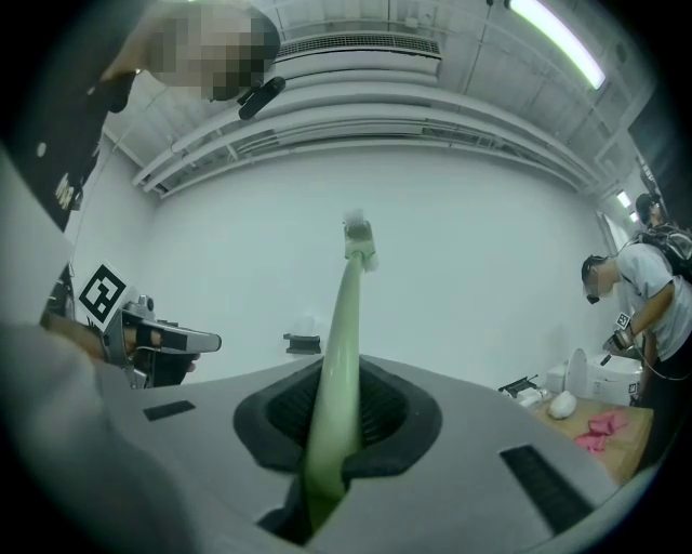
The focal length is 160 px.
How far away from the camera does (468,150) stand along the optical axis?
111.7 centimetres

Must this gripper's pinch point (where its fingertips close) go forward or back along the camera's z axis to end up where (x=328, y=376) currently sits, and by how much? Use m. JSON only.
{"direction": "back", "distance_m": 0.025}

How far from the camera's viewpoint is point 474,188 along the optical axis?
3.383 feet

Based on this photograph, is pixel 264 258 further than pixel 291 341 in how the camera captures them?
Yes

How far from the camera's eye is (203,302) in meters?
0.93

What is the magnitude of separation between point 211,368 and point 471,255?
184.2 centimetres

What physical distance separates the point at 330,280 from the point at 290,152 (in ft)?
3.82

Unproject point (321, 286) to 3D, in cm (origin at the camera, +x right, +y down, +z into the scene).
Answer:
(-13.0, 8.4, 90.6)

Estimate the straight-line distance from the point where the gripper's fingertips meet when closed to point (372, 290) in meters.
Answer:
0.79

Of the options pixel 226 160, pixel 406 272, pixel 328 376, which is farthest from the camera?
pixel 226 160

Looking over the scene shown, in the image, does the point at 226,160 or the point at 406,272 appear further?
the point at 226,160

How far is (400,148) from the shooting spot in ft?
3.89

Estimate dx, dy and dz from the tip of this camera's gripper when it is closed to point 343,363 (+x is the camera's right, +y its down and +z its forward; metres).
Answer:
(0.006, 0.000, -0.021)

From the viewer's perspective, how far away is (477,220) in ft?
3.14

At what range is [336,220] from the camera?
1.03m

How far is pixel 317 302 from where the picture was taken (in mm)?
881

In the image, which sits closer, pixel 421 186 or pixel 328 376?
pixel 328 376

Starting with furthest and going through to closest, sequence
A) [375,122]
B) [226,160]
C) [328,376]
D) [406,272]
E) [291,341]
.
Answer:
[226,160] > [375,122] > [406,272] > [291,341] > [328,376]

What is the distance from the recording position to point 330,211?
3.446 ft

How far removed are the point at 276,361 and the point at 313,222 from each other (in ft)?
2.88

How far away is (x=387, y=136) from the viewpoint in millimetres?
1138

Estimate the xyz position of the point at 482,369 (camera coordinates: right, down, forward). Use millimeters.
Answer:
(793, 565, 682)

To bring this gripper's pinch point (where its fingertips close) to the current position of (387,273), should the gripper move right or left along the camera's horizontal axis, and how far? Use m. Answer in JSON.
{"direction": "right", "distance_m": 0.250}

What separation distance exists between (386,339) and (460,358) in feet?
1.46

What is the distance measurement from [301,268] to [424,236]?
786 millimetres

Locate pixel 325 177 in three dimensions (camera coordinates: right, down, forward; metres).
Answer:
(-0.143, -0.713, 1.140)

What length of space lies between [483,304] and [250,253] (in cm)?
152.6
